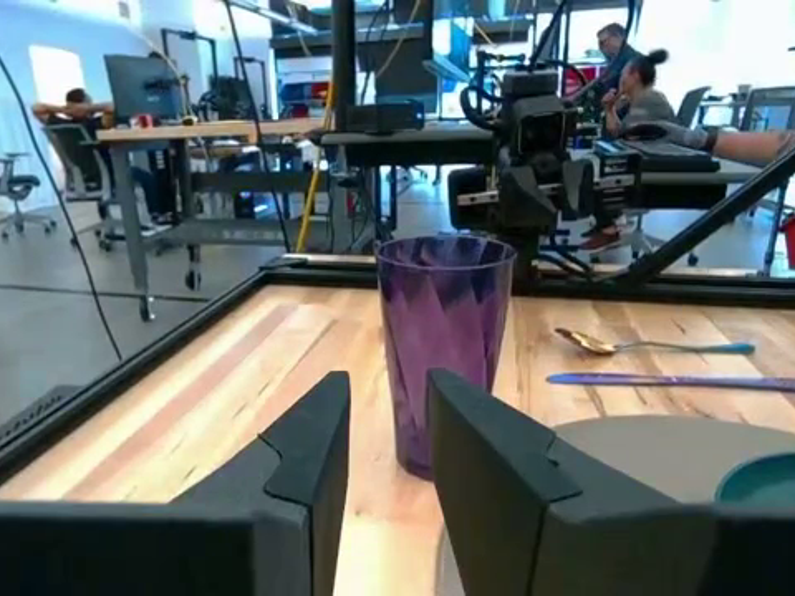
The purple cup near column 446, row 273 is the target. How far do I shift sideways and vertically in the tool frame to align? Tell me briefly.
Move the gripper 0.050 m right and 0.035 m down.
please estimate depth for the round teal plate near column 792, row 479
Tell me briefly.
It's 0.332 m away.
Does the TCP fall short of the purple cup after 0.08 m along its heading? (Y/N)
Y
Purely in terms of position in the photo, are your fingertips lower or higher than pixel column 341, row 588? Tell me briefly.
The fingertips are higher in the photo.
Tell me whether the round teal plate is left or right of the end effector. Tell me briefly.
Right, no doubt.
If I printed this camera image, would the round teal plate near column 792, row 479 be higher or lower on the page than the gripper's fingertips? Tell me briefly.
The round teal plate near column 792, row 479 is lower in the camera image.
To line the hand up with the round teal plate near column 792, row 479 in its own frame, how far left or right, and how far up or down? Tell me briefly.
Go 0.270 m right and 0.161 m down.
